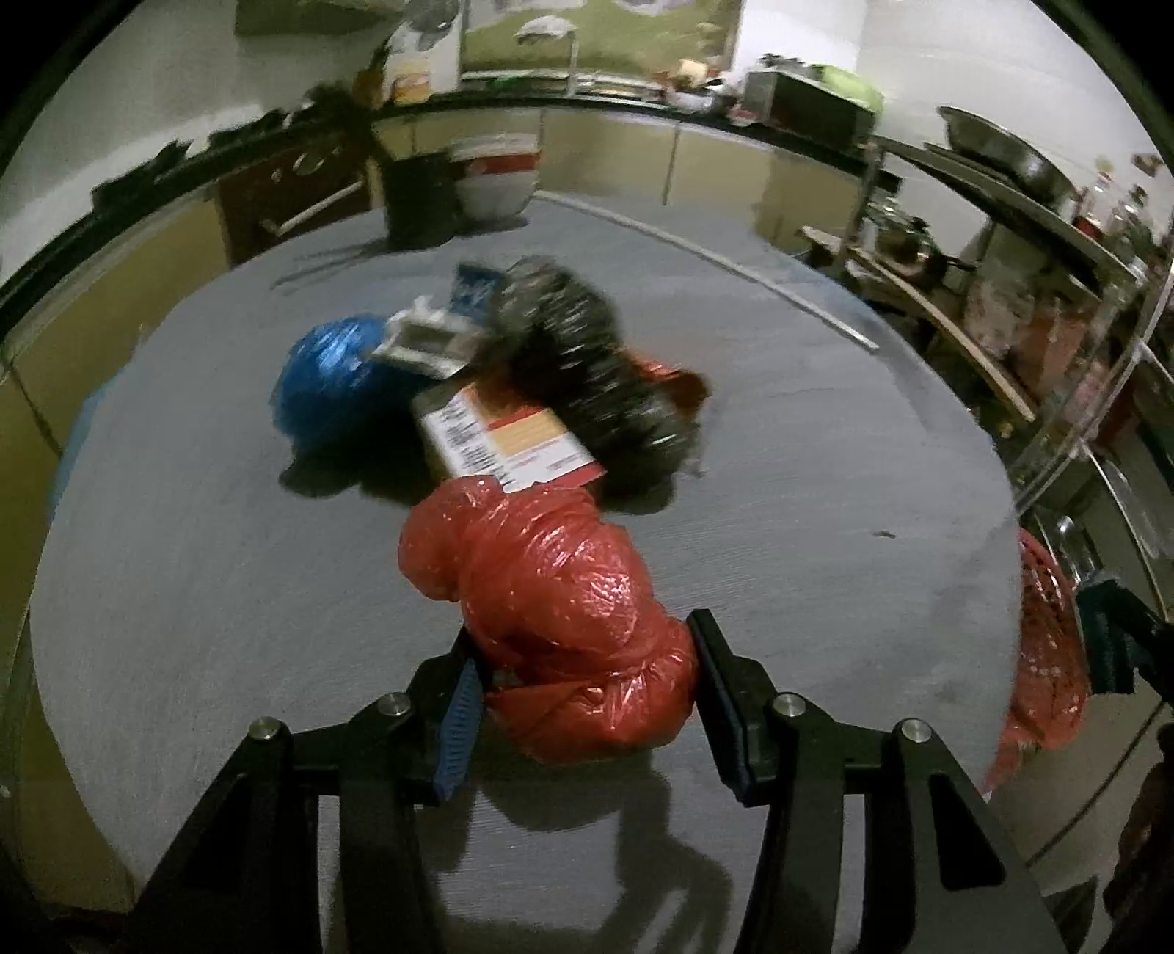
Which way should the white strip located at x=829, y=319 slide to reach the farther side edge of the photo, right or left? left
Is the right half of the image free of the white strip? no
